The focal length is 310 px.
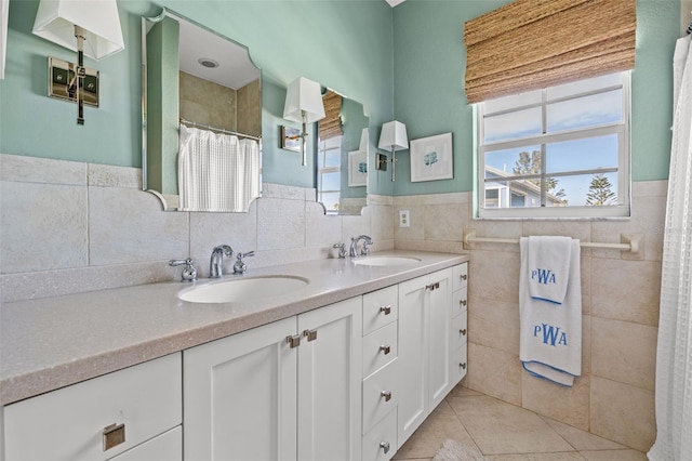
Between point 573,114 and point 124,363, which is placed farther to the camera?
point 573,114

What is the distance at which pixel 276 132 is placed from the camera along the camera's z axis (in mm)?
1600

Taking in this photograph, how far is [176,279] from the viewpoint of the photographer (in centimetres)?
121

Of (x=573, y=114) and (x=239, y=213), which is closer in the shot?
(x=239, y=213)

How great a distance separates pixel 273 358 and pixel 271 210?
2.79 ft

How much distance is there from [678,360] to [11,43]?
257 centimetres

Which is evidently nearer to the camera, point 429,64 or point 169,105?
point 169,105

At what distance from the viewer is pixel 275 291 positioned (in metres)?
1.31

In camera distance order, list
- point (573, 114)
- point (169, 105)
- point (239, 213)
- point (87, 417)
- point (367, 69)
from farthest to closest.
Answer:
1. point (367, 69)
2. point (573, 114)
3. point (239, 213)
4. point (169, 105)
5. point (87, 417)

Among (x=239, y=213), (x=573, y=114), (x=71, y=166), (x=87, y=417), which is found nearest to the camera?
(x=87, y=417)

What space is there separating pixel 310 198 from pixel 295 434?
115 centimetres

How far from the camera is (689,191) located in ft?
4.11

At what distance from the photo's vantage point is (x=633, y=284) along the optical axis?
5.01 ft

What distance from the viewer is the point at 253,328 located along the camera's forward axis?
797mm

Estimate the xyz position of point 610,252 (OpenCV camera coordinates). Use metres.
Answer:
(1.33, 0.11, 1.58)

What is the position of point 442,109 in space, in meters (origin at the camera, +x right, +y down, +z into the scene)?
(0.67, -0.83, 2.16)

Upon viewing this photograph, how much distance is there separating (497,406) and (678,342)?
97 centimetres

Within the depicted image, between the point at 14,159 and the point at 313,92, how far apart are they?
1192mm

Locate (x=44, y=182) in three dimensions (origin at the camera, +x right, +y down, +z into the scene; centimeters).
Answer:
(-90, -14, 93)

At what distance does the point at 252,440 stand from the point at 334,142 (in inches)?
61.7

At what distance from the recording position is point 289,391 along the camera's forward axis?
883 mm

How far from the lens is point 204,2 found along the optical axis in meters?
1.31

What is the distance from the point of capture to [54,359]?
0.51 metres
